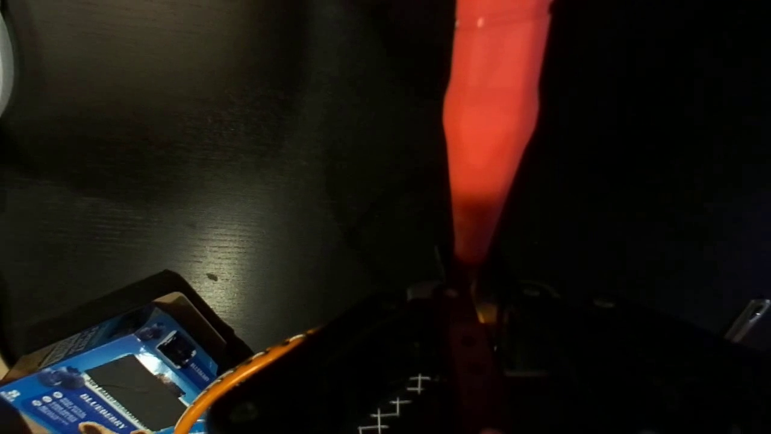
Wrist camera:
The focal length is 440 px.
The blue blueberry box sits 35.6 centimetres from the camera.
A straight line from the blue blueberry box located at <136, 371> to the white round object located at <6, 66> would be 23.4 centimetres long.
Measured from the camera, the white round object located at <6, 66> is 26.7 centimetres away.
